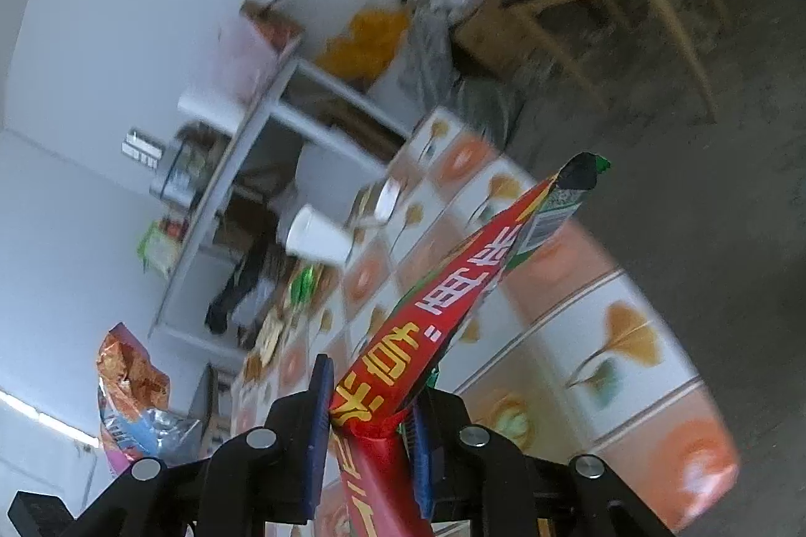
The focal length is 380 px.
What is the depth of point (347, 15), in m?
1.771
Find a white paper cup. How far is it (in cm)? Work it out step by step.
Location: (317, 239)
Endpoints: (291, 225), (350, 249)
Size in pixels = sqrt((350 - 291)^2 + (249 - 225)^2) = 64 px
Actual size: about 10.4 cm
Depth = focal length * actual size / size in pixels = 380 * 10.4 / 64 = 61.8 cm
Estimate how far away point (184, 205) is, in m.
1.235
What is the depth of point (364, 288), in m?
0.492
